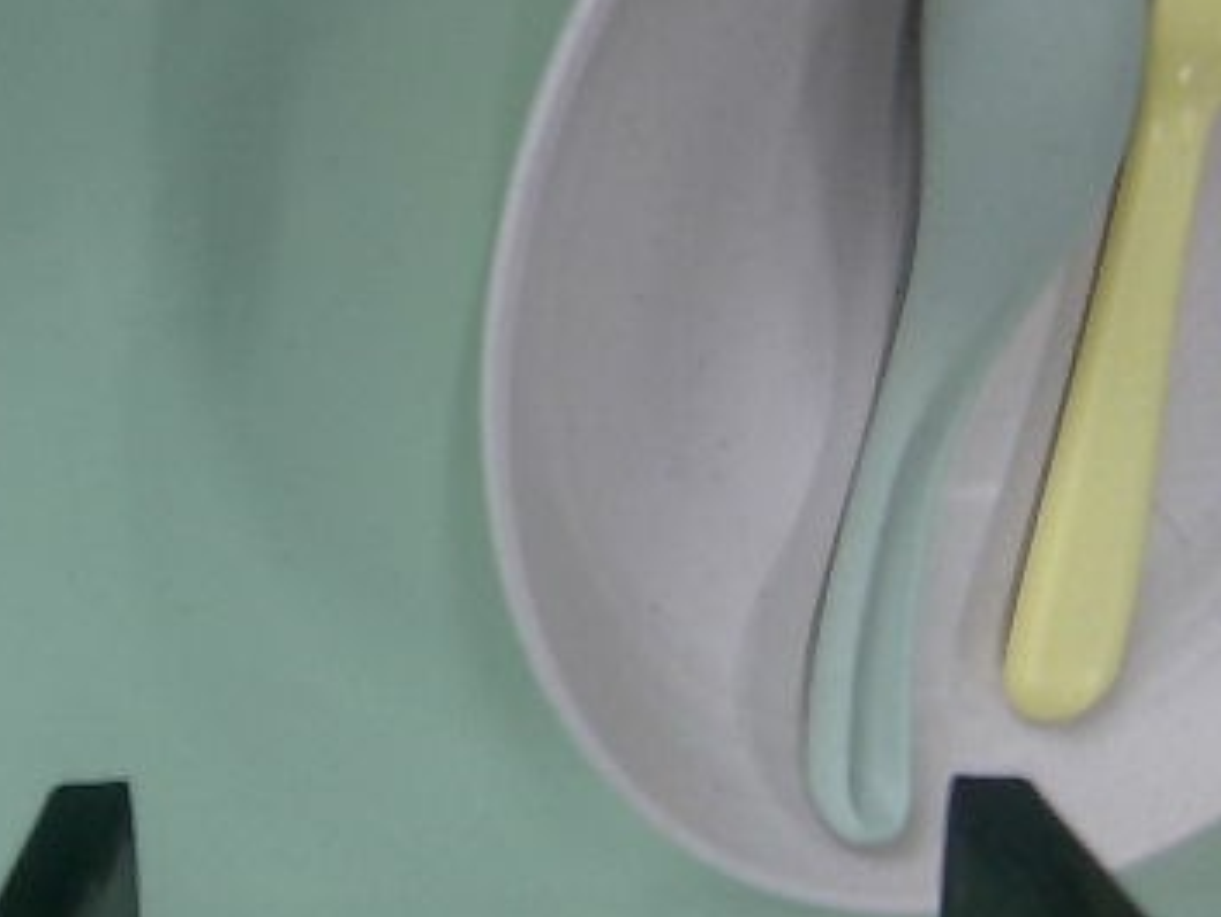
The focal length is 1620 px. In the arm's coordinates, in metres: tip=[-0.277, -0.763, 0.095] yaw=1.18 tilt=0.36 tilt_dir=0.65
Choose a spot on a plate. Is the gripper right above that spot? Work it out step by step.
Plate: at (714, 192)
Where the gripper would land: (337, 523)
Offset right in the picture ≈ 0.054 m
Offset up in the picture ≈ 0.045 m
Picture right, in the arm's axes = (cos(yaw), sin(yaw)) = (cos(1.18), sin(1.18)) = (0.381, 0.925)
Picture up, in the arm's axes = (-sin(yaw), cos(yaw)) = (-0.925, 0.381)
Move = offset right · picture right + offset up · picture up = 0.054 · (0.381, 0.925) + 0.045 · (-0.925, 0.381) = (-0.021, 0.067) m
Goal = tip + move = (-0.277, -0.763) + (-0.021, 0.067) = (-0.298, -0.696) m
Length of the move = √((-0.021)² + 0.067²) = 0.070 m
Lined up (within 0.02 m)? 0.070 ≥ 0.02, so no
